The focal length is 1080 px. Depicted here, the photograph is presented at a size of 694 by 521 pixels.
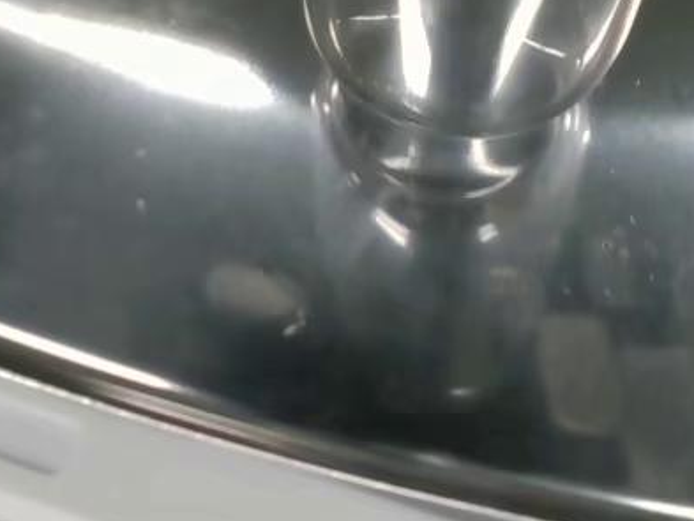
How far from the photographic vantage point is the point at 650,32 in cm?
18.4

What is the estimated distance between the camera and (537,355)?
16.3cm

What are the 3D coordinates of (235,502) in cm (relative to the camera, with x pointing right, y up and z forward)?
(-1.7, -3.8, 16.8)

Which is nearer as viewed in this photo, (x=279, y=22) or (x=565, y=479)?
(x=565, y=479)

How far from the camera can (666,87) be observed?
0.179m

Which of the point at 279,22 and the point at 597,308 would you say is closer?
the point at 597,308

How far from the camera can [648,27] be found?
0.604ft

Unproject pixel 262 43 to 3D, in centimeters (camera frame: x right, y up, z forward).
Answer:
(-1.5, 3.9, 19.6)

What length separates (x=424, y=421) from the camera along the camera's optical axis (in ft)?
0.542

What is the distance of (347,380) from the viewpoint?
17.1 centimetres

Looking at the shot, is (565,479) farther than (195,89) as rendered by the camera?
No

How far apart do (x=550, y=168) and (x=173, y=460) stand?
0.250ft

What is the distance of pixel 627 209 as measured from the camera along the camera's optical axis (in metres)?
0.171

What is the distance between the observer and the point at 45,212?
189mm

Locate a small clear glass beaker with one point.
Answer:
(460, 7)

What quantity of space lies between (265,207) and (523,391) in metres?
0.055

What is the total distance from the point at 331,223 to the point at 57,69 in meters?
0.061

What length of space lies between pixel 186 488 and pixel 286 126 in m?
0.064
